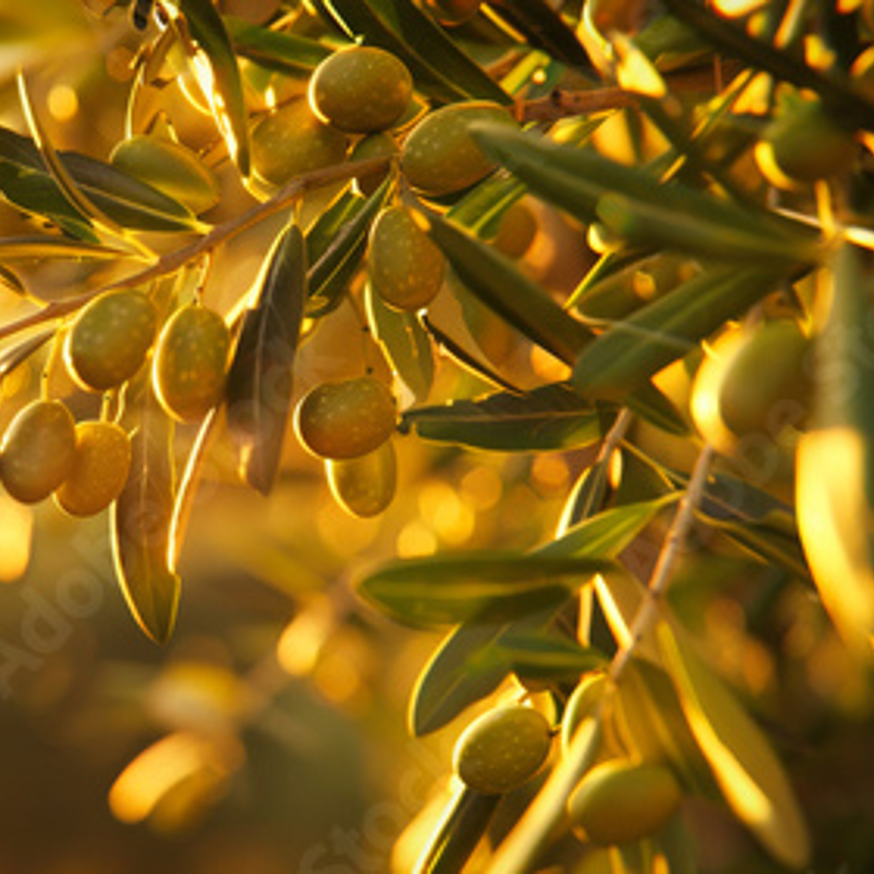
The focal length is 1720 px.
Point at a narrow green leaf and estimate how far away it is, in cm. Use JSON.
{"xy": [844, 460], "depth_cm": 21.5}
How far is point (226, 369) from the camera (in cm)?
30.8
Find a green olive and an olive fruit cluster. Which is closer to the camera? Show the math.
Green olive: pixel (753, 385), depth ≈ 24.8 cm
Olive fruit cluster: pixel (35, 463), depth ≈ 31.7 cm
Comparison: 24.8 < 31.7
Closer: green olive
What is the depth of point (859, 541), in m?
0.212
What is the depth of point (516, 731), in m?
0.299
